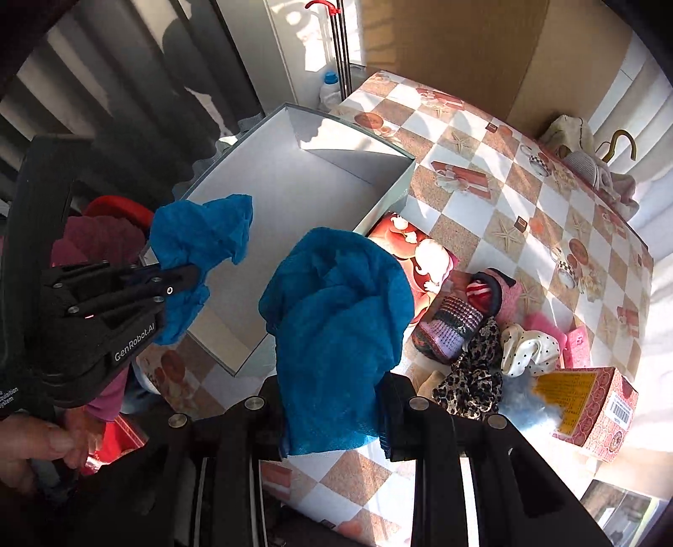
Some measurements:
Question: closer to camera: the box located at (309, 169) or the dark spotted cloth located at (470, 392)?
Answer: the dark spotted cloth

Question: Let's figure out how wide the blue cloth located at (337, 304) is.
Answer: roughly 2.1 in

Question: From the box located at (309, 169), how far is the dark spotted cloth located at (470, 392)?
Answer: roughly 14.3 in

